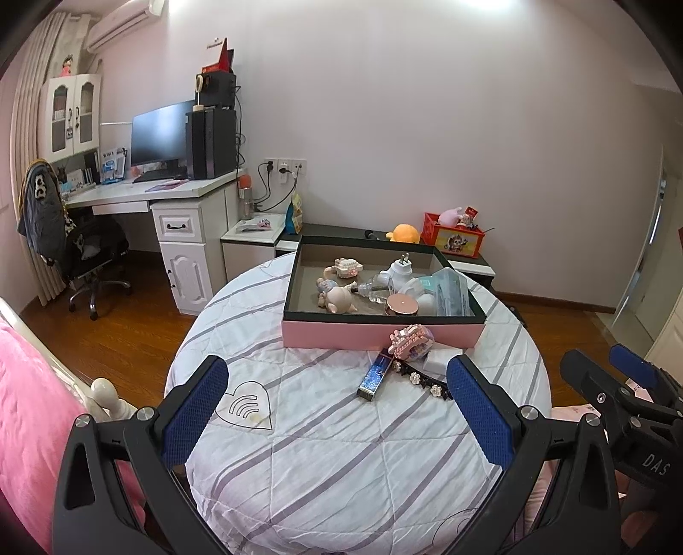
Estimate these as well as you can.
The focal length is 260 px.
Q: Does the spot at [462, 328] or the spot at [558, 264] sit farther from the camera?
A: the spot at [558, 264]
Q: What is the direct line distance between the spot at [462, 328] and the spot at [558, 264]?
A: Around 204 cm, point to point.
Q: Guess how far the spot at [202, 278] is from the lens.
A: That's 121 cm.
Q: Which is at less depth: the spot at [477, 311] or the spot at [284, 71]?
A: The spot at [477, 311] is closest.
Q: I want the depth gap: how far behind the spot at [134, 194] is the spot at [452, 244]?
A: The spot at [452, 244] is 36 cm farther back.
